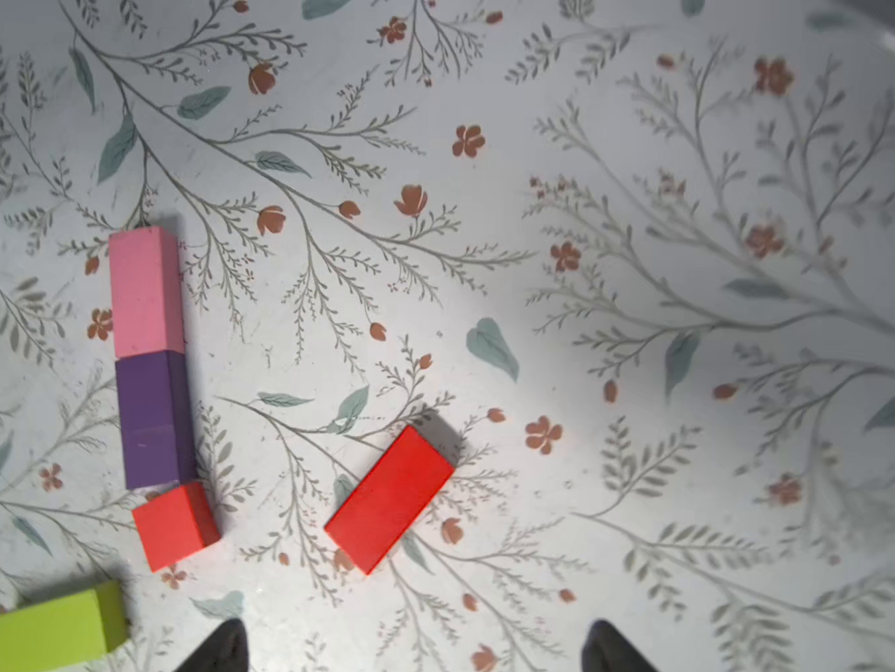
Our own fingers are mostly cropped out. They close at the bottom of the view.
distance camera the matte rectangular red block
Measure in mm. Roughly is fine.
The matte rectangular red block sits about 200 mm away.
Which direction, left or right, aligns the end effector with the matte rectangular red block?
Left, judging by the image.
